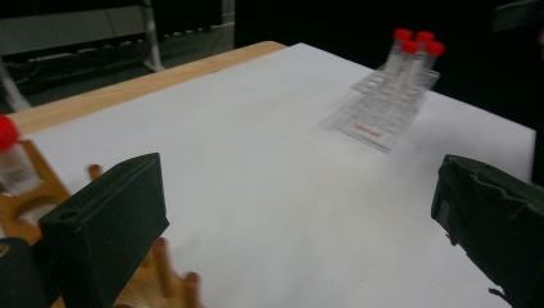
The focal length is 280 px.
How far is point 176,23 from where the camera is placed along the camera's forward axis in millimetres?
2256

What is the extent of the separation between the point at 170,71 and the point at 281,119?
27.1 cm

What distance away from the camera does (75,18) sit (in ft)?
4.626

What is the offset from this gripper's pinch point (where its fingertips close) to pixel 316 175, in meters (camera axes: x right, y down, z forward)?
(0.043, 0.017, 0.221)

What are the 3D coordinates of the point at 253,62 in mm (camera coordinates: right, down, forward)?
(-38, -189, 569)

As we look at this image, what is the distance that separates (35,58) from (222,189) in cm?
201.0

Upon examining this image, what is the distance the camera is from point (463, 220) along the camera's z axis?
3.04 inches

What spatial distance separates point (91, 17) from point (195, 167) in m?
1.607

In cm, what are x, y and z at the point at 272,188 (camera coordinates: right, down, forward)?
(0.1, 3.7, 31.0)

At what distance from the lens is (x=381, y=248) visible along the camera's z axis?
0.264 m

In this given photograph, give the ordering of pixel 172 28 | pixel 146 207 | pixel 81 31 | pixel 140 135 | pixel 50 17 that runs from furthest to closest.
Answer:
pixel 172 28 → pixel 81 31 → pixel 50 17 → pixel 140 135 → pixel 146 207

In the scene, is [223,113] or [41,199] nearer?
[41,199]

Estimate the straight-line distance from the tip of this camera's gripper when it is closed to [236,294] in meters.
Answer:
0.151

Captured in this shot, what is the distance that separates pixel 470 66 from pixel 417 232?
2.565ft

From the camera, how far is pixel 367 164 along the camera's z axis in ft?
1.178

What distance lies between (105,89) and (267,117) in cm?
28.3

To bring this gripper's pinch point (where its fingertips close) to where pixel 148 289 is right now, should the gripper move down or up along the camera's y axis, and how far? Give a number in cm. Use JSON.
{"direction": "down", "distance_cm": 8.5}

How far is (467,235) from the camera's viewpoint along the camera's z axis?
0.076 m

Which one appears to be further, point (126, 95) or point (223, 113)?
point (126, 95)

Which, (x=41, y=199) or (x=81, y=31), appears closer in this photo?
(x=41, y=199)

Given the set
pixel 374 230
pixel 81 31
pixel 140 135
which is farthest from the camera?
pixel 81 31

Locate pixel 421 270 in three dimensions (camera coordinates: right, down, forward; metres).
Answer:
(0.135, 0.104, 0.250)

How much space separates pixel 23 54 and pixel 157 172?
7.088 feet

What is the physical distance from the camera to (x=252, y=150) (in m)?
0.355

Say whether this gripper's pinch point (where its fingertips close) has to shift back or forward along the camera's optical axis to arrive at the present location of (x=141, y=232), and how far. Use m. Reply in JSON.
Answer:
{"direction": "back", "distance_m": 0.037}

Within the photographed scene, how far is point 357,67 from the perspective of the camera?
0.611m

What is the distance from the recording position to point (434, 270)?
0.825 ft
